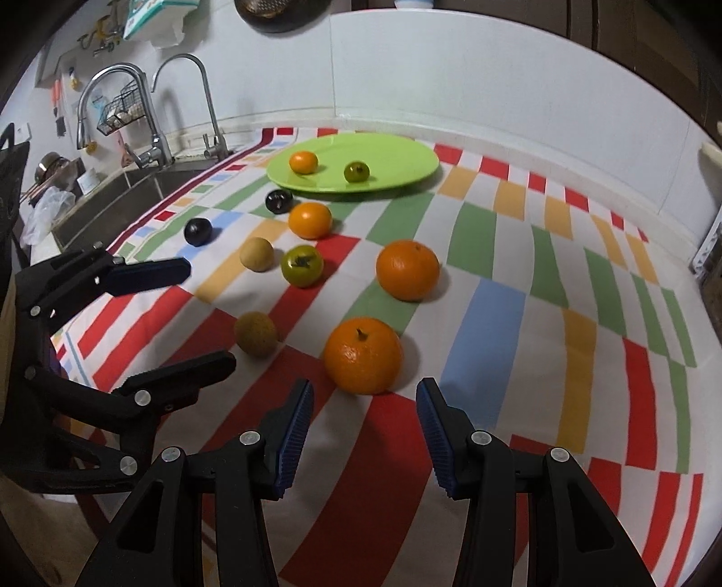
Input: If the green tomato-like fruit at (301, 266) and the small green fruit at (357, 171) swapped places, would the green tomato-like fruit at (301, 266) look smaller to the camera afterward?
Output: yes
Input: Applying a synthetic depth-of-field filter focused right near the lens, which would lose more detail, the large orange at (363, 356) or the small green fruit at (357, 171)?
Output: the small green fruit
